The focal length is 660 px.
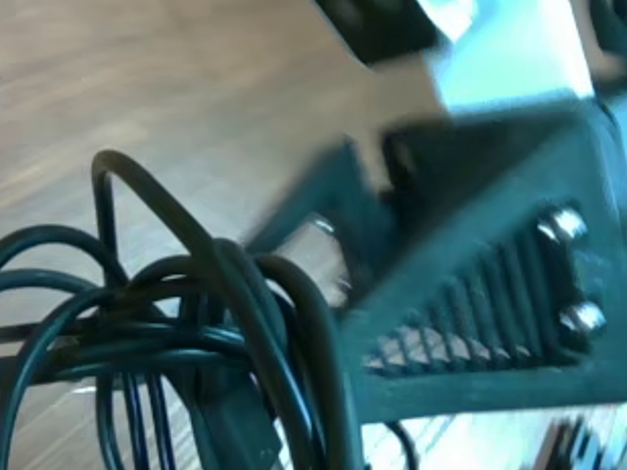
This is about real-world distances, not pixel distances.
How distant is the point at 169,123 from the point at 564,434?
1.202 ft

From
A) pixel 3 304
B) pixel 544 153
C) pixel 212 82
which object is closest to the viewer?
pixel 544 153

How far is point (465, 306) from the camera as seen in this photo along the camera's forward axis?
0.136m

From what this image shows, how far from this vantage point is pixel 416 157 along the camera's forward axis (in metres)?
0.193

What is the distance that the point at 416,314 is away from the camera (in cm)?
13.1

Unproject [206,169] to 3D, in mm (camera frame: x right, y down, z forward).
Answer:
(-60, -36, 379)

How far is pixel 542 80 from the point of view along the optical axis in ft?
0.558

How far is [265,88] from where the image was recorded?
0.437 m

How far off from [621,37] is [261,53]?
277 millimetres

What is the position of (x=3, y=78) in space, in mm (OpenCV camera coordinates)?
(-146, -73, 322)

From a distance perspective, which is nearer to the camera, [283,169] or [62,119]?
[62,119]

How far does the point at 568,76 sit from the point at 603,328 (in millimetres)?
67

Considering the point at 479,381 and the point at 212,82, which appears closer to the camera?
the point at 479,381

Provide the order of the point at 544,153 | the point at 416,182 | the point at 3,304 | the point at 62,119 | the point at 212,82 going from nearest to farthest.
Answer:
the point at 544,153 < the point at 416,182 < the point at 3,304 < the point at 62,119 < the point at 212,82

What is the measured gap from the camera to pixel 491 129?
0.529 ft

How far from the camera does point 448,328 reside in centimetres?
13.6

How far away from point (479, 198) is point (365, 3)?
73 millimetres

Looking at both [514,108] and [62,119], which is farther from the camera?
[62,119]

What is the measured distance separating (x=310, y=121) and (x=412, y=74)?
147mm

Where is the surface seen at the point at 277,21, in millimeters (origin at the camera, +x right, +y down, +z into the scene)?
(-24, -148, 472)

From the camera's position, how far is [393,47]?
182 mm

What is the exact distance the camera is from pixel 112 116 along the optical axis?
353 millimetres

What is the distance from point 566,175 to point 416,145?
0.063 m
